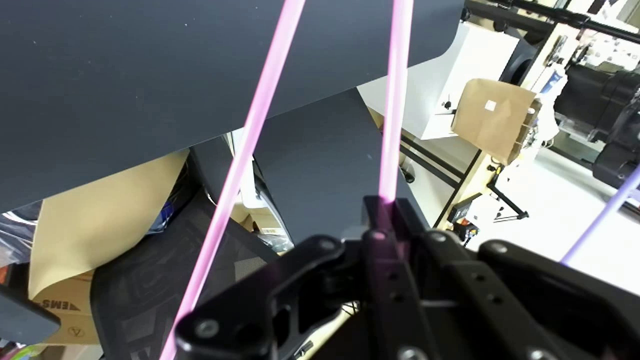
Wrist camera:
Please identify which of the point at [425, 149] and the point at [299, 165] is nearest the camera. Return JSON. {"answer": "point at [299, 165]"}
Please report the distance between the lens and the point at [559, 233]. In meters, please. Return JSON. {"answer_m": 2.09}
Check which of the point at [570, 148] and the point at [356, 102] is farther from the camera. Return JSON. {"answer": "point at [570, 148]"}
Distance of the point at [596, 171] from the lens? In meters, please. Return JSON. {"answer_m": 2.09}
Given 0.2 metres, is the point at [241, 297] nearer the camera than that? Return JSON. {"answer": true}
